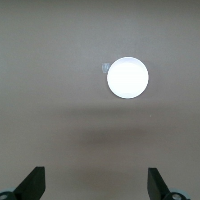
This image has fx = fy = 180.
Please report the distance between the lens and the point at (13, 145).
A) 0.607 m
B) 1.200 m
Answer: A
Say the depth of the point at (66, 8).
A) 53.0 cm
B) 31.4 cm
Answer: A
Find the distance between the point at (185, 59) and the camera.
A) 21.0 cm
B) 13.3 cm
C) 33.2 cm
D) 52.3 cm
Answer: D
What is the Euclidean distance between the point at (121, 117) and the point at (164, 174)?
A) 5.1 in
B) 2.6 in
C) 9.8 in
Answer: C
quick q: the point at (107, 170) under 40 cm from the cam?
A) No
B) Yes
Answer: A
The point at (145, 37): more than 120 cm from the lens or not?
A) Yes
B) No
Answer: B
